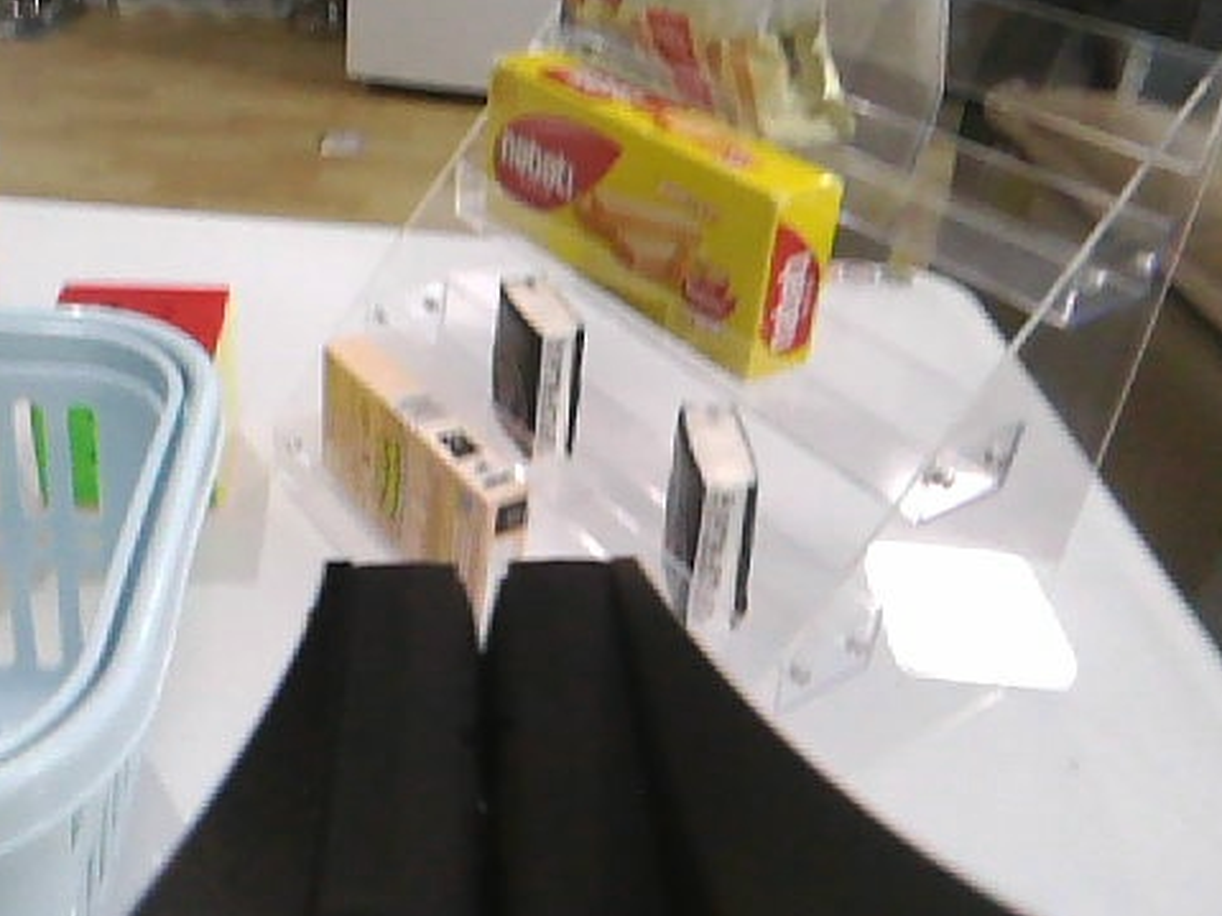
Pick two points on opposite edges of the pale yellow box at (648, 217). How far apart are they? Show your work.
True span ≈ 9.0 cm
Endpoints: (613, 293), (698, 110)
Span in pixels = √((698 - 613)² + (293 - 110)²) = 202 px
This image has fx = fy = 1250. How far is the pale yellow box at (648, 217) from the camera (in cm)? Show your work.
Distance from the camera = focal length × true span / span in pixels = 1250 × 9.0 / 202 = 55.7 cm
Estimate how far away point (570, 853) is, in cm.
8.1
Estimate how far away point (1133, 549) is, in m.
0.684
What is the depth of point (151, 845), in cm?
47.7
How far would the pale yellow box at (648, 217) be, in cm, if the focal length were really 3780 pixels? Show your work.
Distance from the camera = focal length × true span / span in pixels = 3780 × 9.0 / 202 = 168.4 cm
